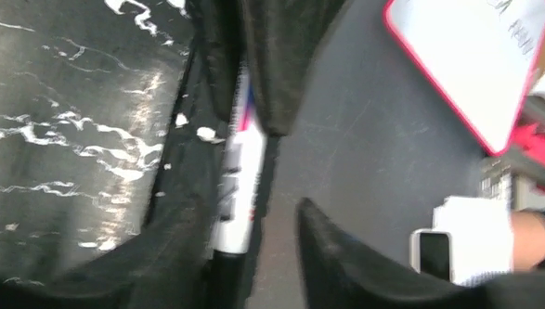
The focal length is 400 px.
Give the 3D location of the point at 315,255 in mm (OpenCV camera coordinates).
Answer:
(10, 24, 96)

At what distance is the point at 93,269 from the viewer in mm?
77

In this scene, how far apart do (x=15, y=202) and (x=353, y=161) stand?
360 millimetres

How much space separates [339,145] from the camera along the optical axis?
0.49 meters

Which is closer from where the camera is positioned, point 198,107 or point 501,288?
point 501,288

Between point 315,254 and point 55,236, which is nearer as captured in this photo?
point 315,254

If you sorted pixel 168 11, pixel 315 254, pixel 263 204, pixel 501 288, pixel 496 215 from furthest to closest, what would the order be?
pixel 496 215 > pixel 263 204 > pixel 168 11 > pixel 315 254 > pixel 501 288

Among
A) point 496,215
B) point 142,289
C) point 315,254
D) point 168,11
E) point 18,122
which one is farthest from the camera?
point 496,215

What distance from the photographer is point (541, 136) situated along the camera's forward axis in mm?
768

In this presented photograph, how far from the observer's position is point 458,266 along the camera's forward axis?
0.56 m

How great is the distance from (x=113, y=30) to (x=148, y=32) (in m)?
0.03

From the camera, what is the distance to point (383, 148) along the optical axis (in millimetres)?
533

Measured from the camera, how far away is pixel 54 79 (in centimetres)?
32.1

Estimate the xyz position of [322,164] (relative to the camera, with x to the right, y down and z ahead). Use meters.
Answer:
(0.058, 0.012, 0.470)

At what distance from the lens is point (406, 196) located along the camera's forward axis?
1.791 feet

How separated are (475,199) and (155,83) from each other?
506 mm

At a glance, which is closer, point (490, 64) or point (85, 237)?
point (85, 237)

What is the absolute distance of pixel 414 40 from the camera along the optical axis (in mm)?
577

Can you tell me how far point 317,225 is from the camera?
109mm

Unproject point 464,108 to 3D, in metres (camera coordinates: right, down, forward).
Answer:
(0.290, -0.070, 0.618)

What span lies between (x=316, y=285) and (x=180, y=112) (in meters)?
0.31

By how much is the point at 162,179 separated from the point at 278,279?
161 millimetres

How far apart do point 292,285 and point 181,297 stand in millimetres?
348
